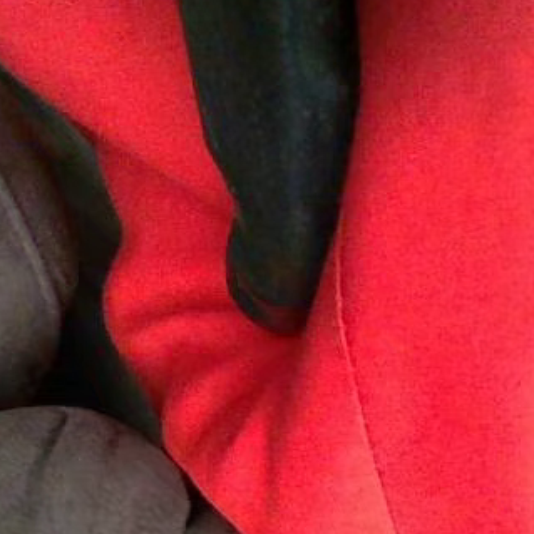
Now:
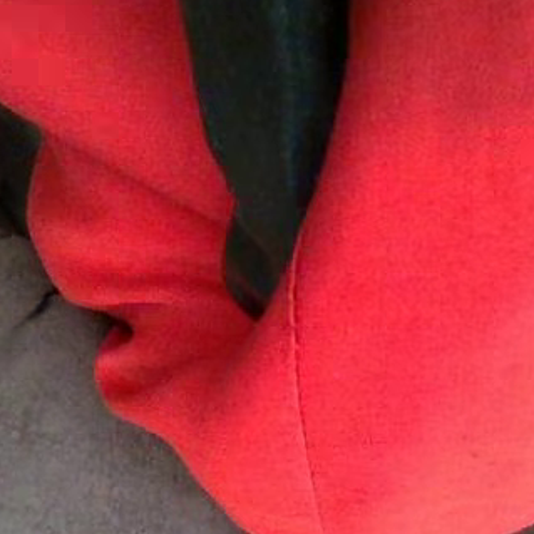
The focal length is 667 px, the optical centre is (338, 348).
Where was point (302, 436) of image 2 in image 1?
moved
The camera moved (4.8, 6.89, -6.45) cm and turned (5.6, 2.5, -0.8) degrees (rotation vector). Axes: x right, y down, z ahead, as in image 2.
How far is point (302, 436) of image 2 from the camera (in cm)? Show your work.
In image 1: it moved, so can't triangulate
Estimated depth ≈ 7.7 cm
